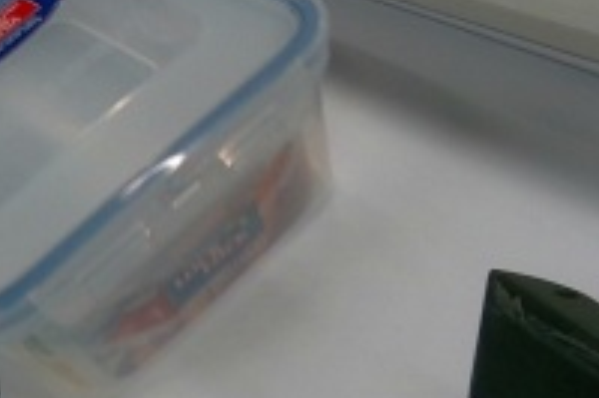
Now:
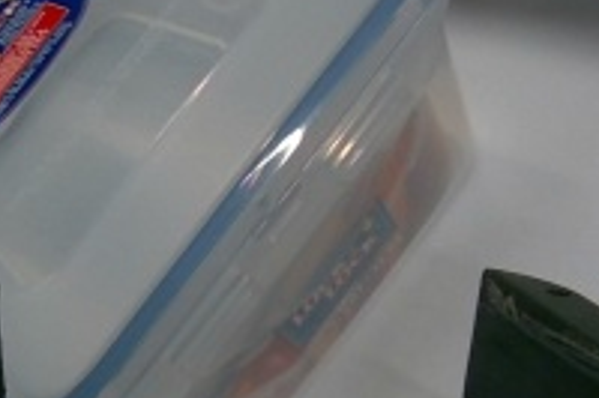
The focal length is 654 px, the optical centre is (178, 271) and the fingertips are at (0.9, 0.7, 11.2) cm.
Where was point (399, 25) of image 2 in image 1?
[286, 77]
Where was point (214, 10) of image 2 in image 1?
[153, 38]
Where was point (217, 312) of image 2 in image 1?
[122, 253]
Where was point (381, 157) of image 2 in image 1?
[261, 169]
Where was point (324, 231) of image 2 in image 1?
[210, 214]
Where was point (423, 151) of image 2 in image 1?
[293, 175]
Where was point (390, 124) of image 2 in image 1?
[271, 146]
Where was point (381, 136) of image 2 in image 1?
[263, 153]
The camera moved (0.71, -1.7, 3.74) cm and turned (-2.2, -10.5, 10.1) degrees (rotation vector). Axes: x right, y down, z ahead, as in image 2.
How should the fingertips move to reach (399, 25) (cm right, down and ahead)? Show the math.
Same point in image 1: (286, 77)
Lens distortion: small, but there's too little parallax to triangulate reliably
Depth by eye: about 10.9 cm
Right of the camera = (x - centre x) * depth / focal length = (399 - 178) * 10.9 / 654 = 3.7 cm
Down from the camera = (y - centre y) * depth / focal length = (25 - 271) * 10.9 / 654 = -4.1 cm
From the fingertips = (right, down, depth) - fingertips = (3.7, -4.1, 10.9) - (0.9, 0.7, 11.2) = (2.8, -4.8, -0.3) cm
Between the fingers? no
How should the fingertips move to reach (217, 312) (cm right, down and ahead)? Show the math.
Same point in image 1: (122, 253)
Lens distortion: small
Without the rotation = (122, 253) rotated by (2.2, 10.5, -10.1) degrees = (237, 227)
Shift in y = 227 - 312 = -85 px
Pixels from centre = 227 - 271 = -44 px
Depth = (focal length * move down - pixels from centre * move ahead) / shift = (654 * (-1.7) - (-44) * 3.74) / (-85) = (-1111.8 - (-164.56)) / (-85) = -947.24 / (-85) = 11.1 cm
Right of the camera = (x - centre x) * depth / focal length = (217 - 178) * 11.1 / 654 = 0.7 cm
Down from the camera = (y - centre y) * depth / focal length = (312 - 271) * 11.1 / 654 = 0.7 cm
From the fingertips = (right, down, depth) - fingertips = (0.7, 0.7, 11.1) - (0.9, 0.7, 11.2) = (-0.2, 0.0, -0.1) cm
Between the fingers? yes
